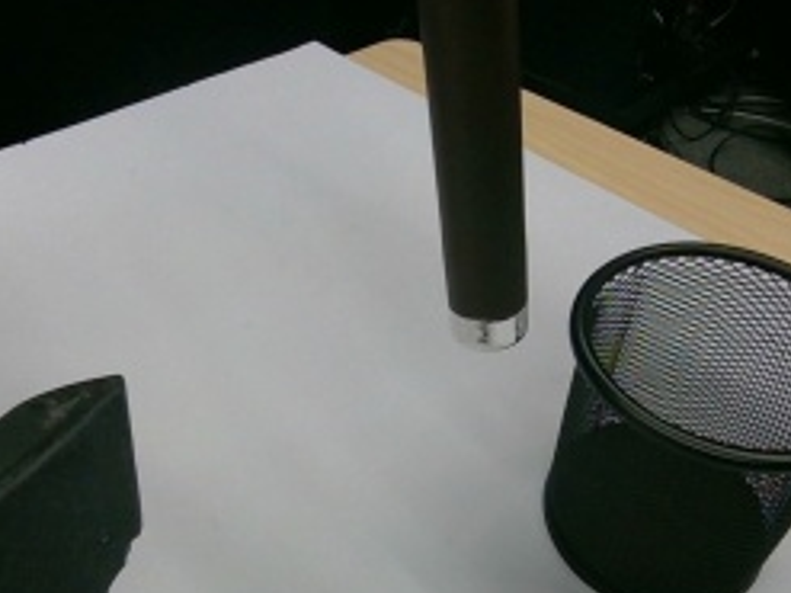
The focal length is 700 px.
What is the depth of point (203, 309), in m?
0.35
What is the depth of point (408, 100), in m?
0.51
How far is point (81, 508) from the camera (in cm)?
7.1
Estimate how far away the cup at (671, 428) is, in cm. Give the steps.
Actual size: about 12.5 cm
Endpoints: (574, 566), (788, 266)
Size in the image = sqrt((788 - 574)^2 + (566 - 266)^2) = 369 px
Distance = focal length * actual size / size in the image = 700 * 12.5 / 369 = 23.7 cm
